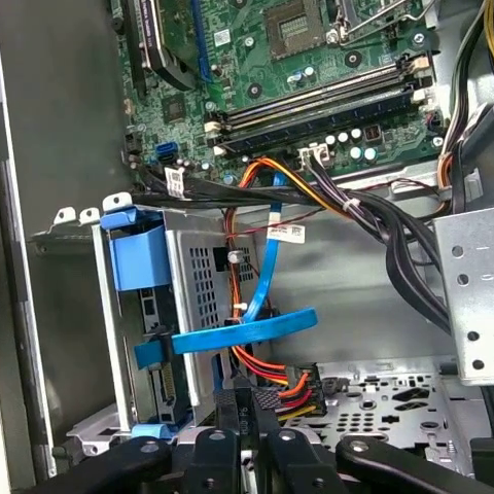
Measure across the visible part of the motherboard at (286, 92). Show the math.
Physical size ≈ 25.0 cm
Edges: (125, 92), (432, 92)
Size in the image = 432 − 125 = 307 px
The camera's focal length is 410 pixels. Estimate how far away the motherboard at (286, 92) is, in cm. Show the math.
Distance from the camera = focal length × physical size ÷ size in the image = 410 × 25.0 ÷ 307 = 33.4 cm
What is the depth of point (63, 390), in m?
0.231
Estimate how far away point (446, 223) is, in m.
0.144
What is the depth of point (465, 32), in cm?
27.4
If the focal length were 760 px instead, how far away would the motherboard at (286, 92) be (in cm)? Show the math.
Distance from the camera = focal length × physical size ÷ size in the image = 760 × 25.0 ÷ 307 = 61.9 cm
